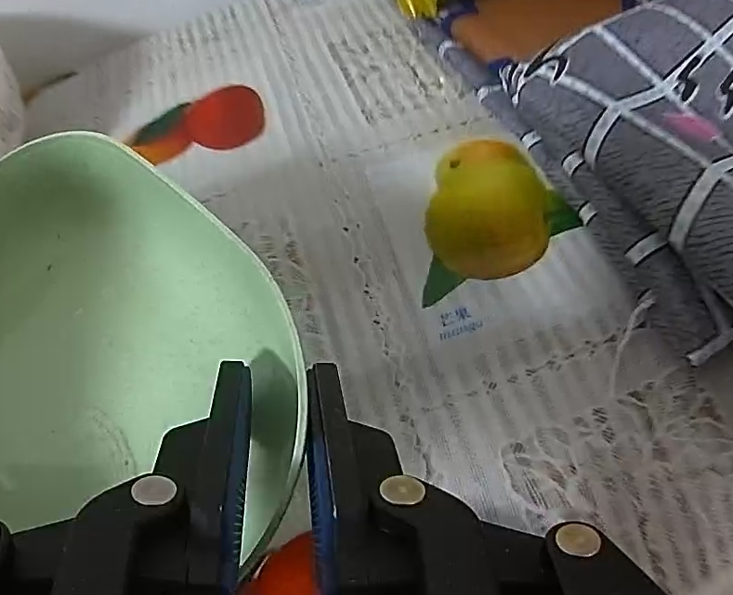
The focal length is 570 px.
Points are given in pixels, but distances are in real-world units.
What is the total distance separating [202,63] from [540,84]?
20.7cm

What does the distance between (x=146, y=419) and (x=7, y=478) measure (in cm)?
5.0

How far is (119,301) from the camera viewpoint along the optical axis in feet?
0.48

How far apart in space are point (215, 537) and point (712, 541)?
0.17 metres

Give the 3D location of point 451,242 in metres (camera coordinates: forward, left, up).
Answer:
(0.224, -0.033, 0.021)

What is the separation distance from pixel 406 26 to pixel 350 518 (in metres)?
0.29

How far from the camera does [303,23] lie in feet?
1.04

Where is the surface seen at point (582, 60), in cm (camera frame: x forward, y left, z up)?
(20.1, -8.8, 8.9)

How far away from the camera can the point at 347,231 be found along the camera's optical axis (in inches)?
9.22

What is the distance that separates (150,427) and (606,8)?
0.997 feet

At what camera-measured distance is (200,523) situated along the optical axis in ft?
0.23

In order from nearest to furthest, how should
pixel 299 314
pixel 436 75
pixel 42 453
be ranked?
pixel 42 453 < pixel 299 314 < pixel 436 75

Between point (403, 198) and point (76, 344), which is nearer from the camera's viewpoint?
point (76, 344)

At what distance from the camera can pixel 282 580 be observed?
0.550 ft

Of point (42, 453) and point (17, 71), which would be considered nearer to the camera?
point (42, 453)

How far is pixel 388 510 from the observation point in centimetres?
7.4

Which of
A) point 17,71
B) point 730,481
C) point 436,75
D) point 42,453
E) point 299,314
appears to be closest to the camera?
point 42,453

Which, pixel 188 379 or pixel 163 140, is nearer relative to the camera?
pixel 188 379

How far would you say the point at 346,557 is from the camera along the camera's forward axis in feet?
0.23

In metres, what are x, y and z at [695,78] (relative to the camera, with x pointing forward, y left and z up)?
(0.195, -0.139, 0.083)

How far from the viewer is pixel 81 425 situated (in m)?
0.14

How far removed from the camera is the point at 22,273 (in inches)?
6.01
